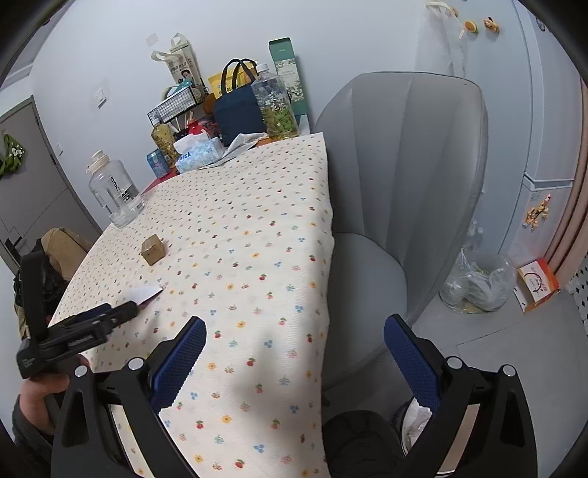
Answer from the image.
| farther target (pixel <294, 129>, the grey padded chair near <400, 184>) | pixel <294, 129> |
| pixel <398, 209> depth value | 48.6 centimetres |
| distance from camera to pixel <451, 139> | 26.6 centimetres |
| estimated depth of pixel <133, 305> | 19.4 centimetres |
| pixel <315, 223> distance from viewpoint | 28.0 centimetres |
